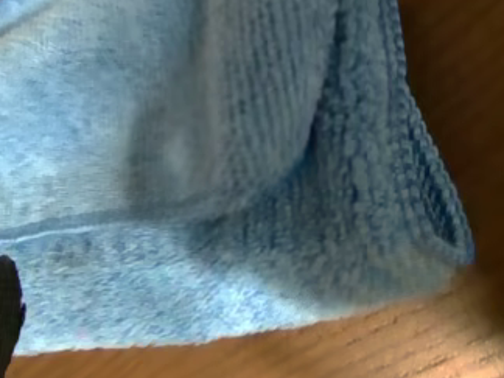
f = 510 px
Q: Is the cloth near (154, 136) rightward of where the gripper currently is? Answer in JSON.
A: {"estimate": false}
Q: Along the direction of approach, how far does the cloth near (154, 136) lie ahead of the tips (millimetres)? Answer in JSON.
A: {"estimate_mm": 45}
